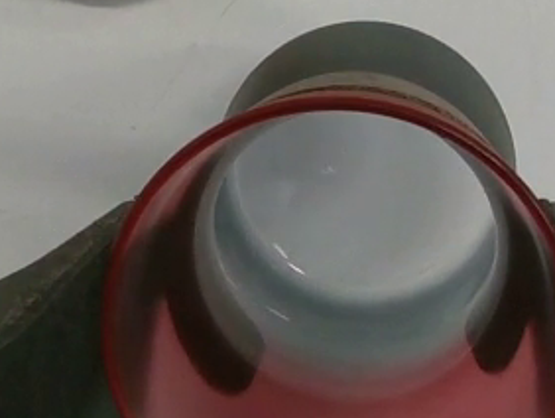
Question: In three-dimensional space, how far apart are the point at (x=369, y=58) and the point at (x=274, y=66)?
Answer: 0.035 meters

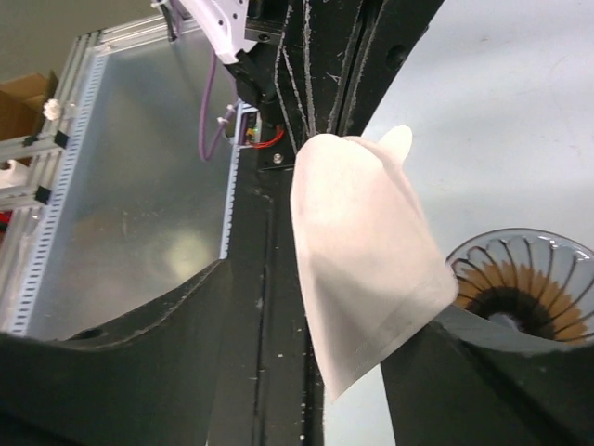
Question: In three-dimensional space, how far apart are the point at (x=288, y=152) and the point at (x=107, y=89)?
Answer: 0.467 meters

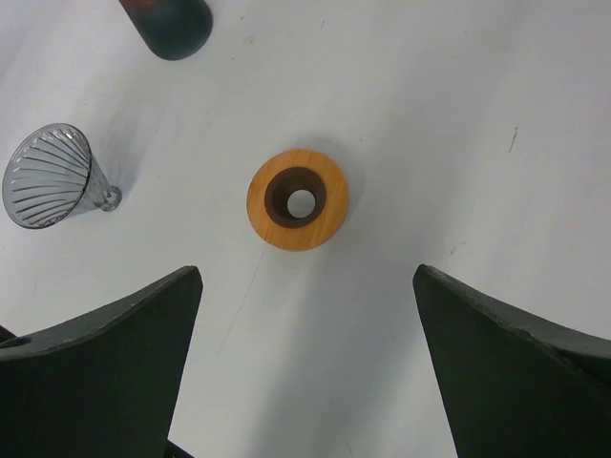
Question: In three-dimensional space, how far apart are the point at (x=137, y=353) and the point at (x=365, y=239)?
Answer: 0.274 meters

